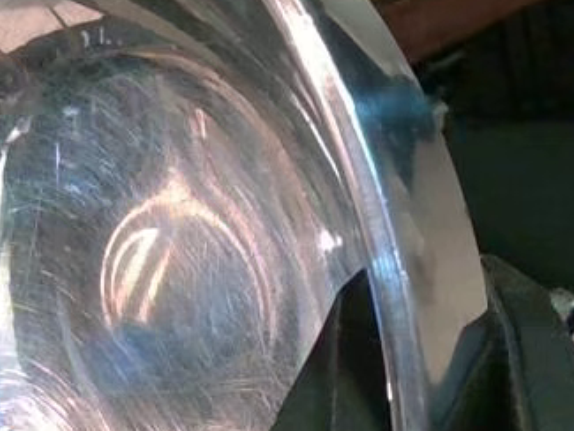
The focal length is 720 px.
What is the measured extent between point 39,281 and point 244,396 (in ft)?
0.17

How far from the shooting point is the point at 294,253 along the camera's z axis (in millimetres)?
112

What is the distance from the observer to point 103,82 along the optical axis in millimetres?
130

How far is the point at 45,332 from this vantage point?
0.487 feet

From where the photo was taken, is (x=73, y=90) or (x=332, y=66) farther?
(x=73, y=90)

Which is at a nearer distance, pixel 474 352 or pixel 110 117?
pixel 474 352

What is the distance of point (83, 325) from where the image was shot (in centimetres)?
14.3

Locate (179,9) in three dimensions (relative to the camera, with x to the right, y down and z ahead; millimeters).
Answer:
(-16, -31, 110)

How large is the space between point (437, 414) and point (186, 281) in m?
0.07

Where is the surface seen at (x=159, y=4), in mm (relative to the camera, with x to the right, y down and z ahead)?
(-20, -33, 112)

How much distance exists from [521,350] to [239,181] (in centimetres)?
5.7

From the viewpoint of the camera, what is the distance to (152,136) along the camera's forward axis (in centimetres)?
12.7

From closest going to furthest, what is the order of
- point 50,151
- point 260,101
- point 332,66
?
point 332,66 < point 260,101 < point 50,151

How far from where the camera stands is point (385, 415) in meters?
0.07

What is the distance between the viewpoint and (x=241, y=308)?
0.12m

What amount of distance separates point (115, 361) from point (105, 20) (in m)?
0.06

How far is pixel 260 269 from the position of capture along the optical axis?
0.12m

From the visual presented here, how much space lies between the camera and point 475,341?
0.240ft

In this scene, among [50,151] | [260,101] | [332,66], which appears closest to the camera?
[332,66]

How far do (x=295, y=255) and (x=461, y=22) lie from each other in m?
0.47

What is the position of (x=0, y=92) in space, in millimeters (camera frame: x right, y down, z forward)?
(-55, -24, 142)

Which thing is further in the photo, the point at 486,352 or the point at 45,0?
the point at 45,0
